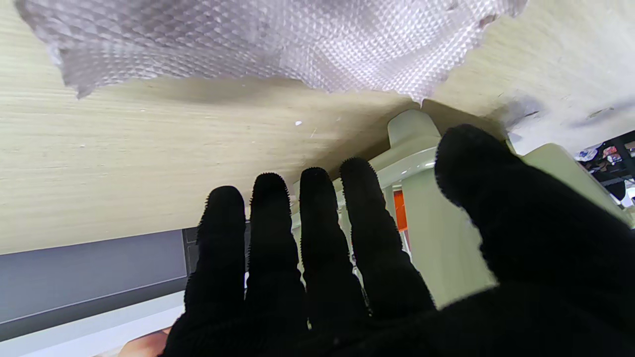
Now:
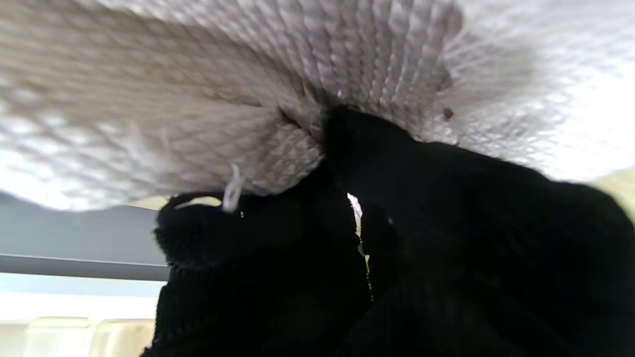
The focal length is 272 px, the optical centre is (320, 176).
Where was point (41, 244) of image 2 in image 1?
out of view
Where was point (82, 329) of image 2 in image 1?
out of view
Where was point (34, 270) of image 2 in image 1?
out of view
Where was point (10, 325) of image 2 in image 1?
out of view
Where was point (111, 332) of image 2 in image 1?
out of view
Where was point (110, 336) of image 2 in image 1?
out of view
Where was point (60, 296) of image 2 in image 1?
out of view
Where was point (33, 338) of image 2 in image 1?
out of view
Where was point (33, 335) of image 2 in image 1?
out of view
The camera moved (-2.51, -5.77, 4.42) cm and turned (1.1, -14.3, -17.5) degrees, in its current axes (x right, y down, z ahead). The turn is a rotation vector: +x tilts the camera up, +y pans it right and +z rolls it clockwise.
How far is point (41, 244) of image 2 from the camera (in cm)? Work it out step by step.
Match in image 1: out of view, so can't triangulate
Depth by eye ≈ 41.9 cm
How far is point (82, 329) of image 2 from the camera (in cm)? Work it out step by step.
Match in image 1: out of view, so can't triangulate
Depth by eye ≈ 38.0 cm
